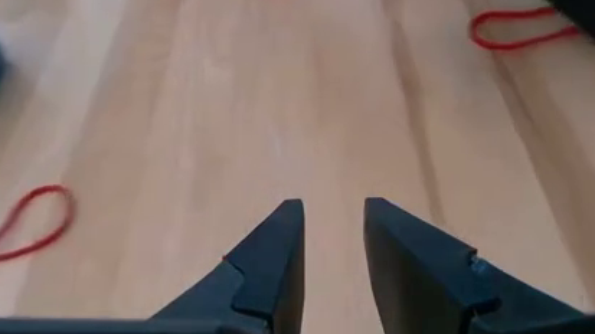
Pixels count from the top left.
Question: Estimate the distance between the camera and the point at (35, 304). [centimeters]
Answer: ~20.6 centimetres.

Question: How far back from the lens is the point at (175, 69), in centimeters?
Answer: ~28.9 centimetres.

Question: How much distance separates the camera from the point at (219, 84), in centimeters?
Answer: ~27.4 centimetres.

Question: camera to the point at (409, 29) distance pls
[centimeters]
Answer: ~27.5 centimetres.

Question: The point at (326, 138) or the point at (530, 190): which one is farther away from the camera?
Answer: The point at (326, 138).

